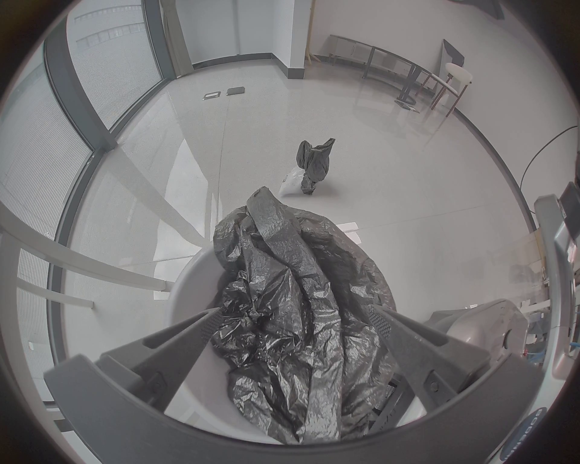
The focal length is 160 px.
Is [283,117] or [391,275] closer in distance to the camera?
[391,275]

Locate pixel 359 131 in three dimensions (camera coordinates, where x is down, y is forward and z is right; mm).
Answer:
(-513, 667, 354)

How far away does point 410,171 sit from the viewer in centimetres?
58.1

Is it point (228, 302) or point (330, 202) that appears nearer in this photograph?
point (228, 302)

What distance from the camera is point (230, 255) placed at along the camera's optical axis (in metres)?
0.14

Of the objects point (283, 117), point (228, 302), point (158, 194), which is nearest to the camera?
point (228, 302)

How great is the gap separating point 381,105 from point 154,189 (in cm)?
153.5

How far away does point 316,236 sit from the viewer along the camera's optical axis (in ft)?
0.50

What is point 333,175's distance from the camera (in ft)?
1.70

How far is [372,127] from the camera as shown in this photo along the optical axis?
70.6 centimetres

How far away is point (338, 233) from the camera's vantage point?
156 mm

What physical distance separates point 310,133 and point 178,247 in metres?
0.67

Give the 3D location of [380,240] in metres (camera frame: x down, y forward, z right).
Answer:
(0.025, 0.430, 0.272)

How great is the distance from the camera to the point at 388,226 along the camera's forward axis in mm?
452

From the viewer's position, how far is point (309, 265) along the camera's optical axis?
148mm

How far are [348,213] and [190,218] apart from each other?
1.564ft

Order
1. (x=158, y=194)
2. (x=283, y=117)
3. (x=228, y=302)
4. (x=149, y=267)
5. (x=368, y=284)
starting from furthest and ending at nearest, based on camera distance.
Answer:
(x=283, y=117) > (x=158, y=194) > (x=149, y=267) > (x=228, y=302) > (x=368, y=284)

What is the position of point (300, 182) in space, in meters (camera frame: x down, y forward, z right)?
(-0.136, 0.418, 0.028)

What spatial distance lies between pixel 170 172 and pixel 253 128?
392 mm

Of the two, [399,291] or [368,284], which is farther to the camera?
[399,291]

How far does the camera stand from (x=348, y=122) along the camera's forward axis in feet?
2.29

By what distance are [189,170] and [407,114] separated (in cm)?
162.6

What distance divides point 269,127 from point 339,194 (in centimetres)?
44.1
